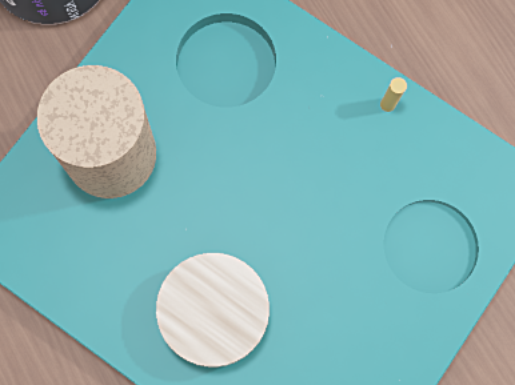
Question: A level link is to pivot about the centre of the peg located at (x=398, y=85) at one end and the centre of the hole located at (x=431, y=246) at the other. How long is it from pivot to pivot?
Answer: 6.0 centimeters

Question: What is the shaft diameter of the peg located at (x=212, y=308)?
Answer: 4.1 centimeters

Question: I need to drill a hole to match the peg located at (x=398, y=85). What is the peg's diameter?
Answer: 0.6 centimeters

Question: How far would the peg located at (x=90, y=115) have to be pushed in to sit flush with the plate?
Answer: 4.8 centimeters

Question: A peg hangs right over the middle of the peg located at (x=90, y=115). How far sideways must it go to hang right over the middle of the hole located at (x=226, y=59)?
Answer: 6.1 centimeters

